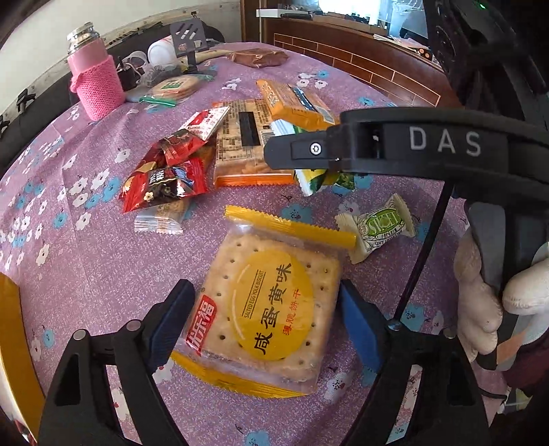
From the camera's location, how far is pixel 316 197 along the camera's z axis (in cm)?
14.8

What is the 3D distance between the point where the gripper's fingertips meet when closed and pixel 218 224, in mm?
47

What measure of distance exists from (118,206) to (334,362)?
0.623 feet

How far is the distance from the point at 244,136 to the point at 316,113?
7.1 cm

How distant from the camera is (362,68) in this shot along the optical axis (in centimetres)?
60.4

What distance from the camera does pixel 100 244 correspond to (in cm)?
12.7

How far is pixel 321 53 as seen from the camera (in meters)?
0.703

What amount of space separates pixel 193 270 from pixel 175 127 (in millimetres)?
164

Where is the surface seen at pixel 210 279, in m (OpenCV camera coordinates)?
(-0.027, 0.027, 0.101)

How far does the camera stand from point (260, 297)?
0.304ft

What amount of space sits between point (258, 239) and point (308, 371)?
0.070 meters

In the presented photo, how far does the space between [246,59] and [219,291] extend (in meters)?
0.373

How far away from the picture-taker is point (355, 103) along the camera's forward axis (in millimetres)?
216

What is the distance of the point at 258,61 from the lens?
0.278 metres

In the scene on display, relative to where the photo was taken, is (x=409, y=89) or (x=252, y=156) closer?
(x=252, y=156)

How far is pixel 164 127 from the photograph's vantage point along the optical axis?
0.657 ft

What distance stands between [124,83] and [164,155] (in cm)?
30.3

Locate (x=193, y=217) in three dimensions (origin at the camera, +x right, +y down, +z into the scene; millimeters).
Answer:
(-49, -5, 140)

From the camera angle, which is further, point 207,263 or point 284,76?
point 284,76

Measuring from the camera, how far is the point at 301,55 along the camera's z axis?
1.024ft

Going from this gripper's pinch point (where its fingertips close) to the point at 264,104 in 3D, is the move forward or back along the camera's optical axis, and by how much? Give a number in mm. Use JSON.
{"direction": "forward", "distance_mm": 58}

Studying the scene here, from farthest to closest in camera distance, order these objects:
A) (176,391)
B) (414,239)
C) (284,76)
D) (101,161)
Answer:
(284,76) → (101,161) → (414,239) → (176,391)

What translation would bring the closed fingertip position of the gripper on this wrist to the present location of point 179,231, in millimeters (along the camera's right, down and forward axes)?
(-56, -31, 3)

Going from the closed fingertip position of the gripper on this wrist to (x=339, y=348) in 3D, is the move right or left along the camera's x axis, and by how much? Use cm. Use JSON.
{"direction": "right", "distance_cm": 4.1}

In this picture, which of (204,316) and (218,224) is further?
(218,224)

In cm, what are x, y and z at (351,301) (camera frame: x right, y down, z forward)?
(4.1, 3.6, 8.9)

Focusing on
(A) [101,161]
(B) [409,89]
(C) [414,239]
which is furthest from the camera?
(B) [409,89]
